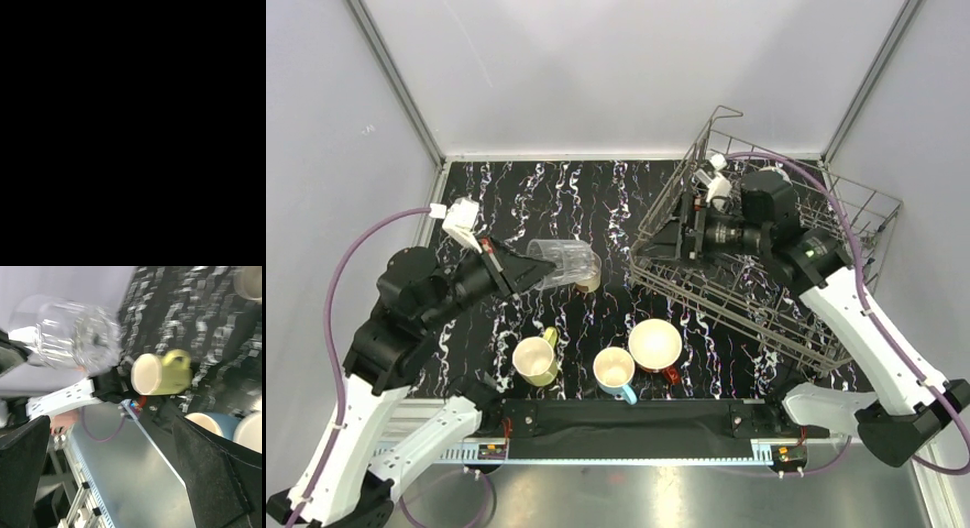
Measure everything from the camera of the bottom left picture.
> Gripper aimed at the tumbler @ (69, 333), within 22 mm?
no
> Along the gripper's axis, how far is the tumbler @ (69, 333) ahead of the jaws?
9.7 cm in the pointing direction.
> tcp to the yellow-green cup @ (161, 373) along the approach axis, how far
Still 22.2 cm.
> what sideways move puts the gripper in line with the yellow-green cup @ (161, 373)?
Approximately 9.3 cm right.
